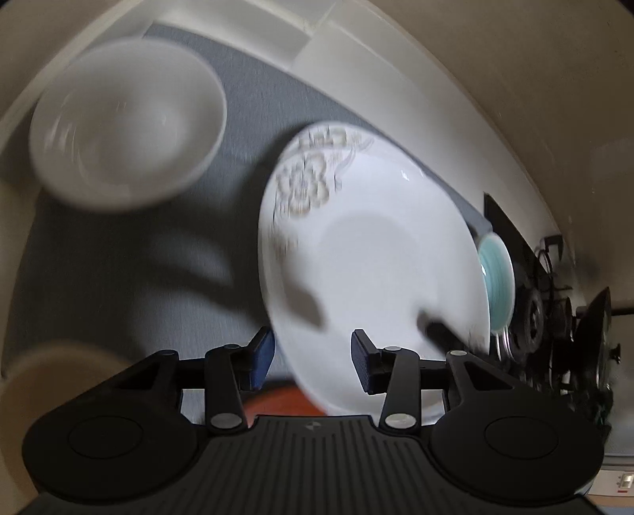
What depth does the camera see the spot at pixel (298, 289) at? Around 20.7 centimetres.
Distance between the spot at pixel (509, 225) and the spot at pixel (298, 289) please Approximately 47.0 centimetres.
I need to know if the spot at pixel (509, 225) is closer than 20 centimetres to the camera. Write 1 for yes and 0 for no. 0
